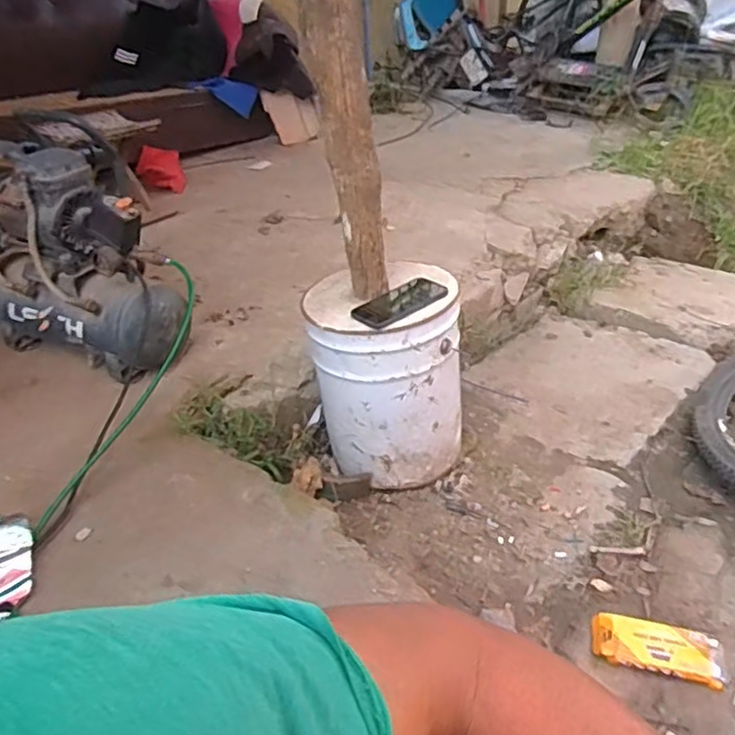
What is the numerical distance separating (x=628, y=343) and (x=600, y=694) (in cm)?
154.8

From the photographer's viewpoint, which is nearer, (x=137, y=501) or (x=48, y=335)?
(x=137, y=501)

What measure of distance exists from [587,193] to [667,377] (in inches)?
39.54

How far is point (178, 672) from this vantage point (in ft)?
0.628

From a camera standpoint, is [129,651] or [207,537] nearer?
[129,651]

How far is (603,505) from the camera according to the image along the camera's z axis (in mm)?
1208

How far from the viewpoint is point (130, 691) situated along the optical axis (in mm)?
178

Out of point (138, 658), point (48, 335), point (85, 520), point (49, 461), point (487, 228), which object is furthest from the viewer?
point (487, 228)

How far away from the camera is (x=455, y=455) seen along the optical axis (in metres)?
1.303

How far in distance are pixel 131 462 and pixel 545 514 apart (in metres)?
0.760

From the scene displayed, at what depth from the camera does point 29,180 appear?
1.174 meters

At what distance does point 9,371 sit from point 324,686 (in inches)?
52.49

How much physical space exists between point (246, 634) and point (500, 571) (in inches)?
37.35

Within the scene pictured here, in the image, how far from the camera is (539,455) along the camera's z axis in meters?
1.353

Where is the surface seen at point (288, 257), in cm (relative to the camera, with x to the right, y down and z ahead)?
(-22.9, -31.9, 186.1)

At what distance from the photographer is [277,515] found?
1.085 meters

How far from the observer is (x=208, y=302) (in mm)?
1606

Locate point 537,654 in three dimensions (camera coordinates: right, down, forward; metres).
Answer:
(0.090, 0.152, 0.340)

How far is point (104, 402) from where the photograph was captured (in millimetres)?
1207

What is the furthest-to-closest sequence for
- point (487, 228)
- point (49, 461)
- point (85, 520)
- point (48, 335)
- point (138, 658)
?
1. point (487, 228)
2. point (48, 335)
3. point (49, 461)
4. point (85, 520)
5. point (138, 658)

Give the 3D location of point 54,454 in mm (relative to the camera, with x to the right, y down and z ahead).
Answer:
(-550, 152, 1153)

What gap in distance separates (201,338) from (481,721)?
4.113ft
